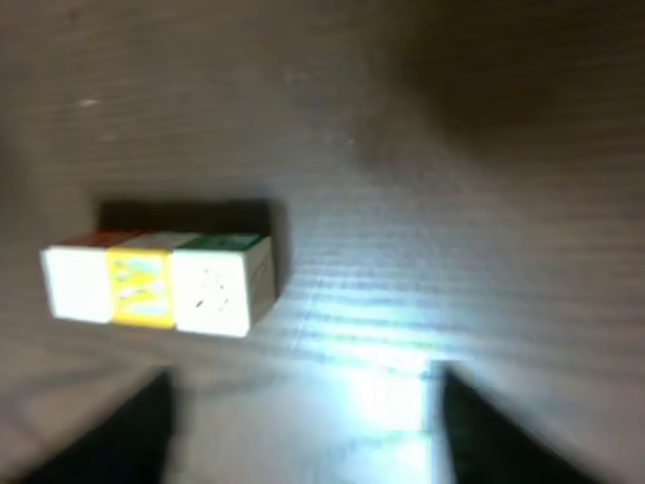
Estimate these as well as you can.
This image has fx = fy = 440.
Operator: How far left/right, up/down and in/out from the fingertips is the block @ (219, 262) (centimeters)?
Robot: Looks like 2.8 centimeters to the left, 0.1 centimeters up and 6.3 centimeters forward.
